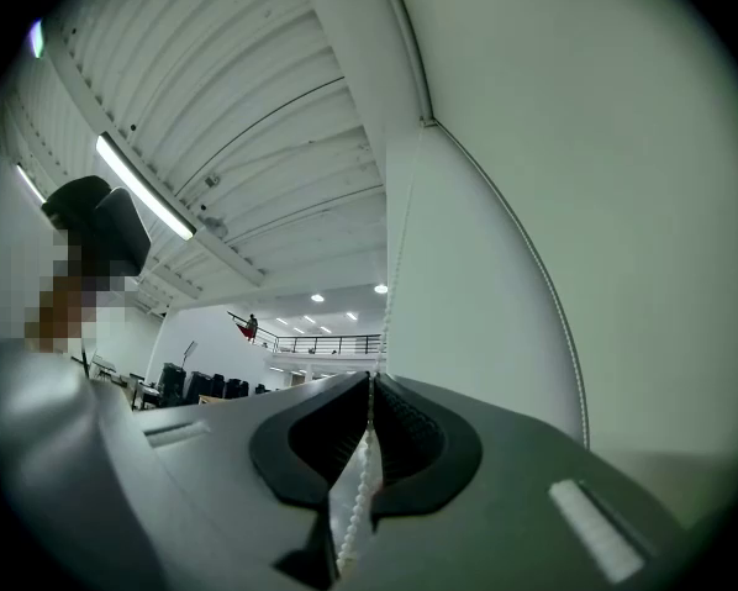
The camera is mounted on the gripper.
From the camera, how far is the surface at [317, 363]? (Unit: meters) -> Roughly 4.523 m.
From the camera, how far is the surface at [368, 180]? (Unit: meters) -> Roughly 1.115 m.
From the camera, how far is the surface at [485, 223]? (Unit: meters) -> Roughly 0.235 m.
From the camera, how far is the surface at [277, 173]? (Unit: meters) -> Roughly 1.070 m.
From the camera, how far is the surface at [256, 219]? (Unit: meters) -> Roughly 1.424 m.
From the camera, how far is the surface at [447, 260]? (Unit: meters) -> Roughly 0.237 m.
